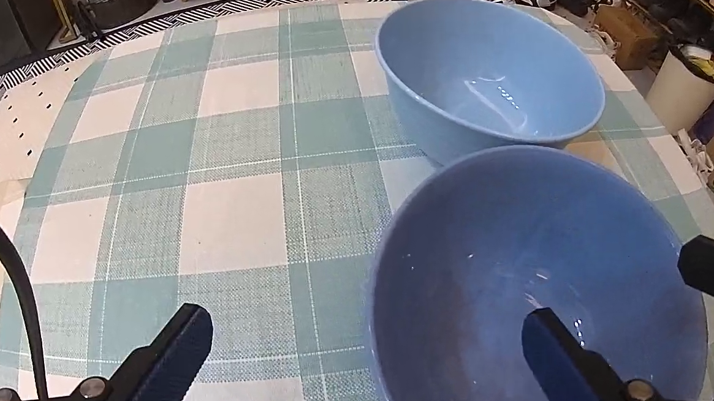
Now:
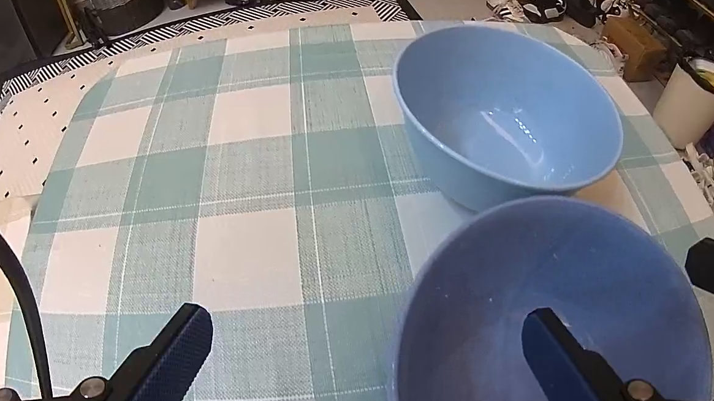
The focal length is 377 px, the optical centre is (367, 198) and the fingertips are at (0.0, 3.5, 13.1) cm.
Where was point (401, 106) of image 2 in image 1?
[385, 71]
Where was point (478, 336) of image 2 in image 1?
[462, 295]
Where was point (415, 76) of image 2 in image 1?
[398, 42]
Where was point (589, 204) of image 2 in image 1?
[570, 155]
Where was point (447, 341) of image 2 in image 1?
[431, 296]
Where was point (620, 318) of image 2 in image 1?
[613, 294]
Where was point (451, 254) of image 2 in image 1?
[427, 203]
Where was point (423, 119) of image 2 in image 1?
[405, 79]
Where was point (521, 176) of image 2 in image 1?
[502, 131]
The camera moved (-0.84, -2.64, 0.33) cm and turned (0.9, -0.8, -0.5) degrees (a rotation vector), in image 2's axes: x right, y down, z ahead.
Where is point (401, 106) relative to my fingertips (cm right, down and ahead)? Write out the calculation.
Match in image 1: (385, 71)
Lens distortion: too large to triangulate
Depth ≈ 25.6 cm
Right of the camera ≈ 2.4 cm
Down from the camera ≈ -6.4 cm
Offset = (right, down, depth) - fingertips = (2.4, -6.4, 25.6) - (0.0, 3.5, 13.1) = (2.4, -9.9, 12.5) cm
If I closed now, would that point be between the fingertips? no
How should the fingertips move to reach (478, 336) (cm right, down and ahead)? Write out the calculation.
Match in image 1: (462, 295)
Lens distortion: too large to triangulate
Depth ≈ 23.8 cm
Right of the camera ≈ 7.6 cm
Down from the camera ≈ 9.5 cm
Offset = (right, down, depth) - fingertips = (7.6, 9.5, 23.8) - (0.0, 3.5, 13.1) = (7.6, 6.0, 10.7) cm
If I closed now, would that point be between the fingertips? no
